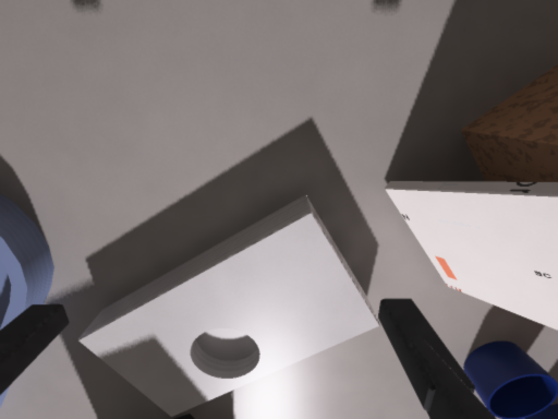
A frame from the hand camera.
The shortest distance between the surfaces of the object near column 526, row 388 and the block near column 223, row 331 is 79 mm.
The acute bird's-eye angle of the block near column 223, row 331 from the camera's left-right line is 31°.
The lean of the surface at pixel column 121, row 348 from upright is 90°.
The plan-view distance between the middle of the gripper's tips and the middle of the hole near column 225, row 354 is 58 mm.
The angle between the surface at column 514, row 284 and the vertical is 25°.
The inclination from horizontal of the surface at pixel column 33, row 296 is 90°.
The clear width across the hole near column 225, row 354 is 34 mm.
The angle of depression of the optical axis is 68°.
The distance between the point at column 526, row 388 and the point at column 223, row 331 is 181 mm.
